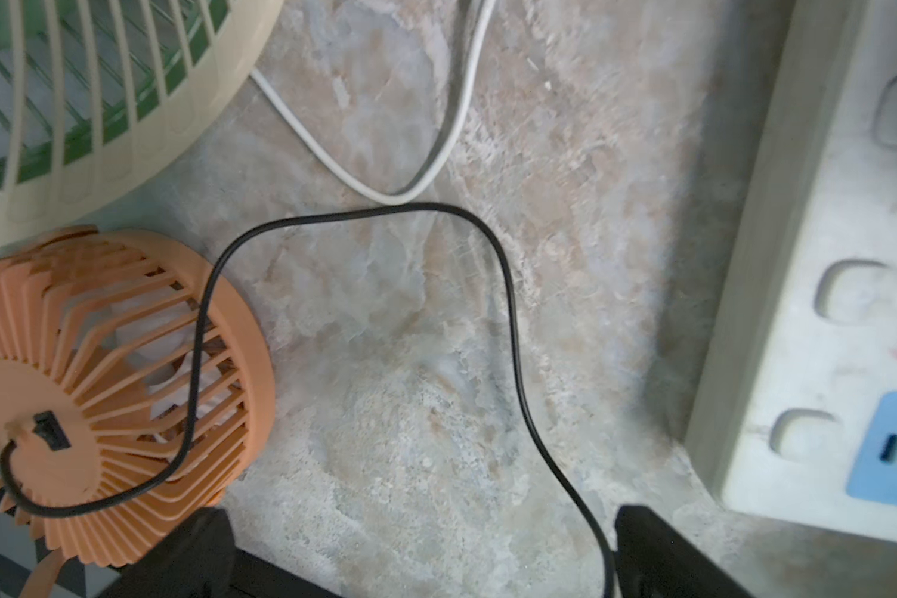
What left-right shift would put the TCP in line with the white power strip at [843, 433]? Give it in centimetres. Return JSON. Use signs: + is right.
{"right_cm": 12.1}
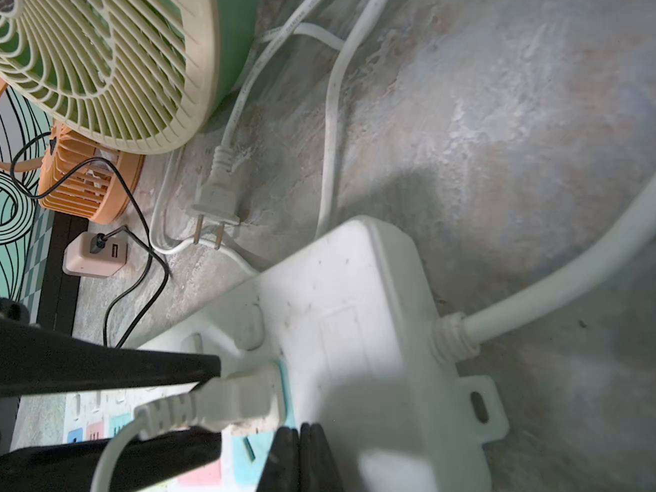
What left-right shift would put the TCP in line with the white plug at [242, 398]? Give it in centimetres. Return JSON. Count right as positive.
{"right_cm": -1.8}
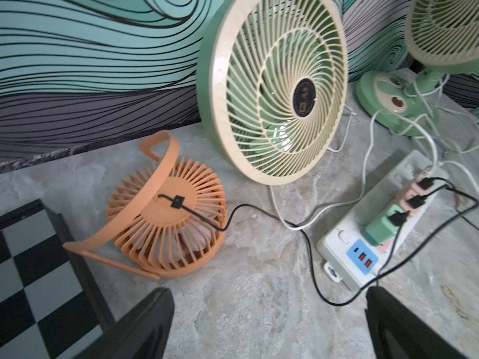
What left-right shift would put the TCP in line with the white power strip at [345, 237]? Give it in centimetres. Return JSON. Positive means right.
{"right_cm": 10.3}
